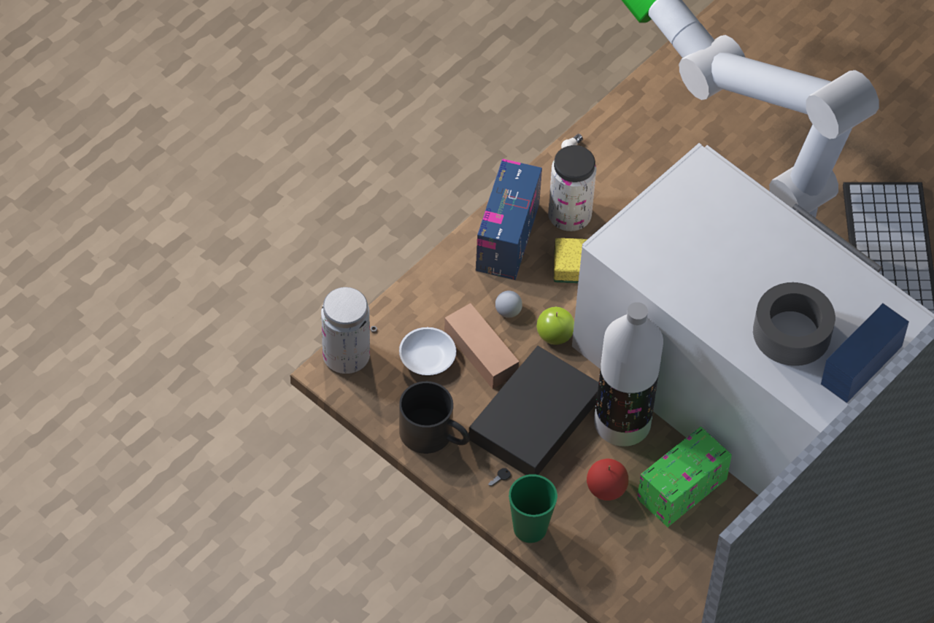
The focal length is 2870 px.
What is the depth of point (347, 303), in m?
4.38
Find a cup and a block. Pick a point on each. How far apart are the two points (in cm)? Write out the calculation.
Cup: at (532, 506), depth ≈ 432.8 cm
Block: at (481, 346), depth ≈ 447.0 cm
Difference in the image plane ≈ 25.2 cm
Depth difference = 447.0 - 432.8 = 14.2 cm
Distance = sqrt(difference in the image plane^2 + depth difference^2) = sqrt(25.2^2 + 14.2^2) = 28.9 cm
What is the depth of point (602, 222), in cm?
465.3
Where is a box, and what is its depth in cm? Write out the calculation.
Pixel: (535, 412)
Edge pixels: (503, 386), (567, 438)
Span in pixels = sqrt((567 - 503)^2 + (438 - 386)^2) = 82 px
Actual span ≈ 13.0 cm
Distance from the camera = focal length * actual span / span in pixels = 2870 * 13.0 / 82 = 455.0 cm
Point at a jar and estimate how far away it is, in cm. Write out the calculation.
Pixel: (572, 188)
Edge pixels: (550, 186), (594, 190)
Span in pixels = sqrt((594 - 550)^2 + (190 - 186)^2) = 44 px
Actual span ≈ 7.1 cm
Distance from the camera = focal length * actual span / span in pixels = 2870 * 7.1 / 44 = 463.1 cm
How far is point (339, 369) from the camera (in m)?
4.46
